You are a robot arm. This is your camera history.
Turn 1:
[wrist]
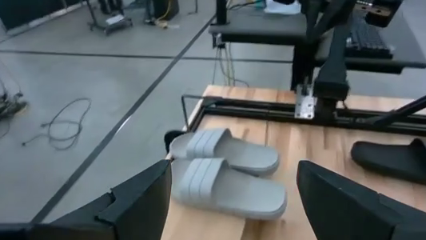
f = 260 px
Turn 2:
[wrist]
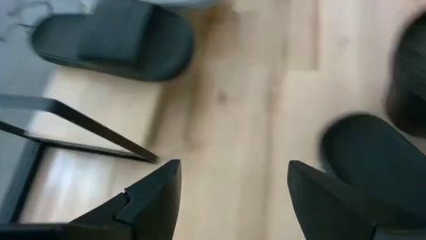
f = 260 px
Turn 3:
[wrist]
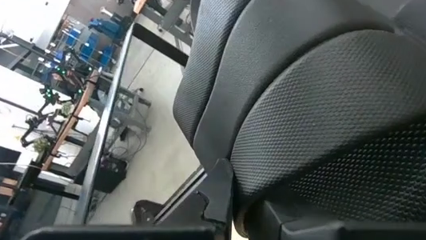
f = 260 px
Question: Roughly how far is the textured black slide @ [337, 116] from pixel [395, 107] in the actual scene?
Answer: 1.4 cm.

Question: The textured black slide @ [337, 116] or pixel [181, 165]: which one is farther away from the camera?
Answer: Pixel [181, 165].

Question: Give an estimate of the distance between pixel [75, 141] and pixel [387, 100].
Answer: 368.2 cm.

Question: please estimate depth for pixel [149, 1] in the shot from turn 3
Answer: 260.7 cm.

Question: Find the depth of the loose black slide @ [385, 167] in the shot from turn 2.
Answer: 27.2 cm.

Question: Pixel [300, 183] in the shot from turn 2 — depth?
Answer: 9.2 cm.

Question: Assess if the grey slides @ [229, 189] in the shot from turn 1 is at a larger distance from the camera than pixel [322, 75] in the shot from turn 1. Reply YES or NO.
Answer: NO.

